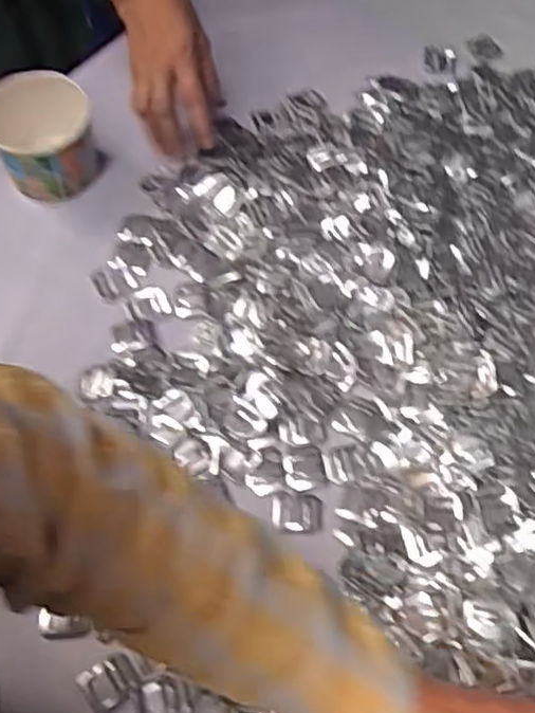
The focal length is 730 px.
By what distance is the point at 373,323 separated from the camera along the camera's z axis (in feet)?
1.983

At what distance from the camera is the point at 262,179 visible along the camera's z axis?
68.1 centimetres

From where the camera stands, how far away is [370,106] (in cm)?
73.2

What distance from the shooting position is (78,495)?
348 mm

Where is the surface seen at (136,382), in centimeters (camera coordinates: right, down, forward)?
(-10.3, 2.1, 58.9)

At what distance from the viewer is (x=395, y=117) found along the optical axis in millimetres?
725

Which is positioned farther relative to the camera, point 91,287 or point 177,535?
point 91,287

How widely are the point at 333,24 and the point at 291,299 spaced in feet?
1.196

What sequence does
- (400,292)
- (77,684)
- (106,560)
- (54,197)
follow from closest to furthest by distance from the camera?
(106,560), (77,684), (400,292), (54,197)

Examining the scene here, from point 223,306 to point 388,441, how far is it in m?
0.182

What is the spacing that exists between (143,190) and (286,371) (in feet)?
0.751

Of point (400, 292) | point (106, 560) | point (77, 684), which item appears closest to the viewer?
point (106, 560)

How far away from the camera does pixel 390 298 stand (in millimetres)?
606

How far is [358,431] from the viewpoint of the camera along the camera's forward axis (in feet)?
1.881

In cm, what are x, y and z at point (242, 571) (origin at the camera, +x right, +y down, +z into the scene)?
(-1.2, 10.8, 36.2)

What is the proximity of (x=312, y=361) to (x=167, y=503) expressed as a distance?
0.247m

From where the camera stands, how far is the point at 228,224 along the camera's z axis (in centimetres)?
66.7

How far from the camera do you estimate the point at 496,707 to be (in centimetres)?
34.9

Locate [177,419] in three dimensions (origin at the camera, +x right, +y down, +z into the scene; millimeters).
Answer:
(-71, 50, 581)

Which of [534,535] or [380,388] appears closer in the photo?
[534,535]

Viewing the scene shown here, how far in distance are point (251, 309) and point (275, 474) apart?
0.142 meters

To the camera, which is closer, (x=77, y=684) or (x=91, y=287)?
(x=77, y=684)

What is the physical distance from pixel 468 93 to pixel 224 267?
0.311m
